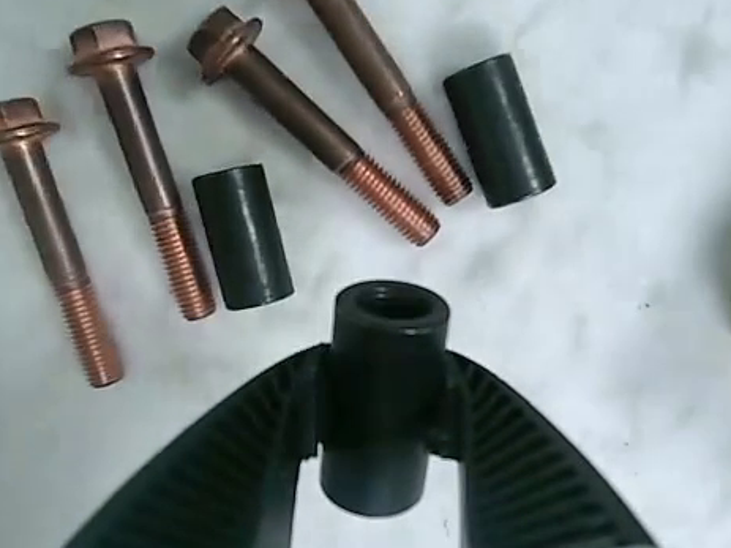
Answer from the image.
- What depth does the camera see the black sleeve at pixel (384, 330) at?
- 113 millimeters
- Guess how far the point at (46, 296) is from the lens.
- 185 millimeters
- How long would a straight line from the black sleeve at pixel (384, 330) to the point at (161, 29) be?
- 105 millimeters
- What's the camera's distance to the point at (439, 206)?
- 173 millimeters
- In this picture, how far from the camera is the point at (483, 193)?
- 163 millimeters
